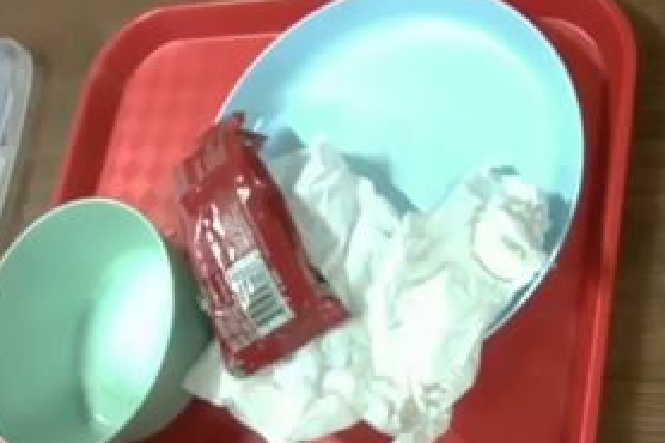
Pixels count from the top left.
Judging by the photo, is the red wrapper more to the left or more to the right than the pale blue plate seen at (415, 75)? -> left
Hey, can you tell me if the red wrapper is narrower than 0.1 metres? -> Yes
The red wrapper remains still. In the picture, must the pale blue plate seen at (415, 75) travel down or up to get to it? -> down
